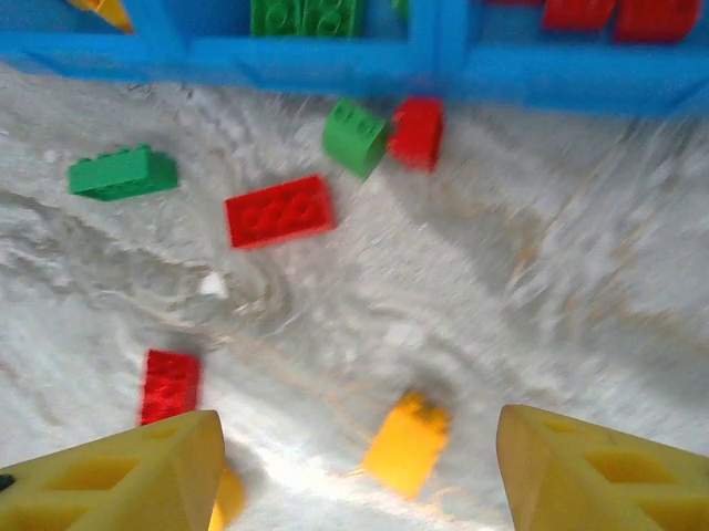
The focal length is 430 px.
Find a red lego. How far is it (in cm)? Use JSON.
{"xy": [294, 209], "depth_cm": 25.8}
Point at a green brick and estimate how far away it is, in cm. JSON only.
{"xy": [124, 174], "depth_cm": 27.8}
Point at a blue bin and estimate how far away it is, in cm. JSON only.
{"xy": [473, 50], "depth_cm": 19.9}
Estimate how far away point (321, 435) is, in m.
0.267
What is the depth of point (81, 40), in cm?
26.2
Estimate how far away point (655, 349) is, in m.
0.224
